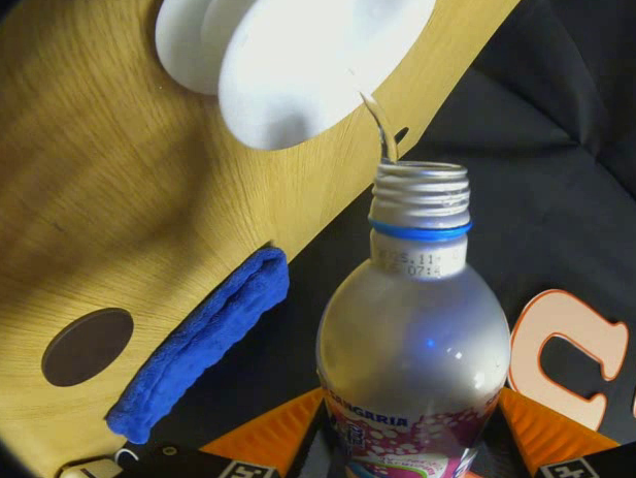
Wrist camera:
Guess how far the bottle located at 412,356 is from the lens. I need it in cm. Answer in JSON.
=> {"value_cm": 7.5}
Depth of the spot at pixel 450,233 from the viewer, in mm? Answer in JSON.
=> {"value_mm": 77}
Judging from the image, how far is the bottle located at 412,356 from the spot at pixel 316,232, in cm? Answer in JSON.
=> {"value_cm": 47.8}
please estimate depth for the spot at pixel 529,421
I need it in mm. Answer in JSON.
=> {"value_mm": 80}
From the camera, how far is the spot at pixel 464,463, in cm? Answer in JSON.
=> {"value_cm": 9.1}
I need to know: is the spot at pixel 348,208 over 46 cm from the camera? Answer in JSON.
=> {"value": true}
